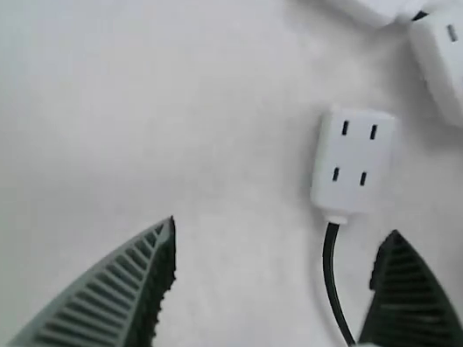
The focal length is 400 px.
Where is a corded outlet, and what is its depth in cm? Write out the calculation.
Location: (353, 160)
Endpoints: (342, 216), (363, 110)
Size in pixels = sqrt((363 - 342)^2 + (216 - 110)^2) = 108 px
Physical size: about 4.9 cm
Distance = focal length * physical size / size in pixels = 400 * 4.9 / 108 = 18.1 cm
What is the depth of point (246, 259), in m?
0.197
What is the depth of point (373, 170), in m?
0.175
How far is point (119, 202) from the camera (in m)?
0.203
